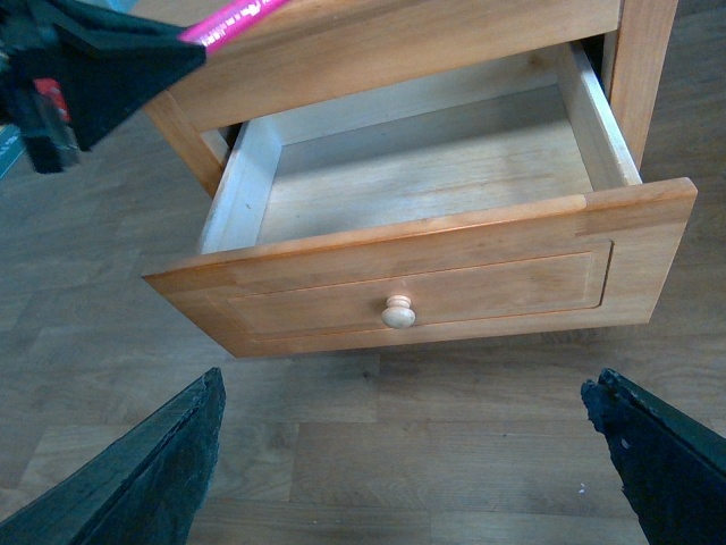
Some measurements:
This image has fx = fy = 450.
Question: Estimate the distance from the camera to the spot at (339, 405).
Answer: 68 cm.

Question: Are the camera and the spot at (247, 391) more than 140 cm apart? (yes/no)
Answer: No.

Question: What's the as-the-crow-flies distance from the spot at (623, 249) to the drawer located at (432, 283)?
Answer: 12 cm.

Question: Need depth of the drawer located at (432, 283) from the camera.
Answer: 32 cm.

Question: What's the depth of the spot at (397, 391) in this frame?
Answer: 66 cm.

